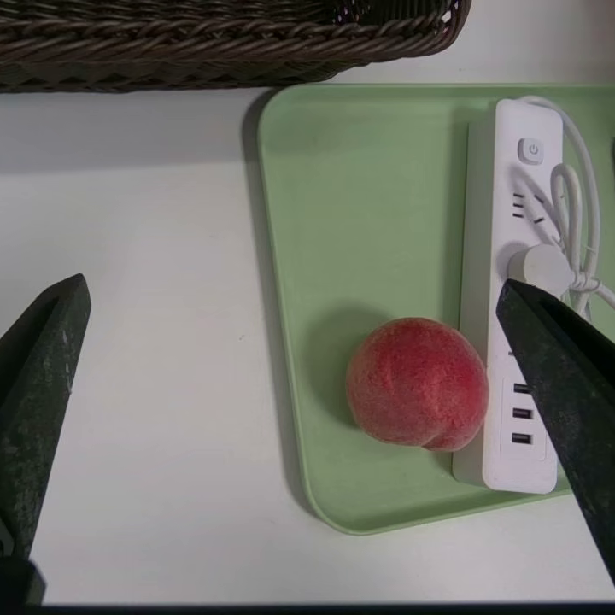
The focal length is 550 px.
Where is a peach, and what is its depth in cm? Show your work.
Position in the image: (415, 377)
Opposite edges: (346, 370), (488, 394)
Size in the image = √((488 − 346)² + (394 − 370)²) = 144 px
Actual size ≈ 7.0 cm
Depth = focal length × actual size / size in the image = 550 × 7.0 / 144 = 26.7 cm
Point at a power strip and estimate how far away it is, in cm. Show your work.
Position in the image: (506, 462)
Opposite edges: (504, 490), (511, 100)
Size in the image = √((511 − 504)² + (490 − 100)²) = 390 px
Actual size ≈ 23.5 cm
Depth = focal length × actual size / size in the image = 550 × 23.5 / 390 = 33.1 cm
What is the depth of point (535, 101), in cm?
36.1
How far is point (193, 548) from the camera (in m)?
0.30
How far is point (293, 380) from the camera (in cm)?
31.3
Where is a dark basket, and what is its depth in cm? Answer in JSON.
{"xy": [5, 45], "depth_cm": 21.7}
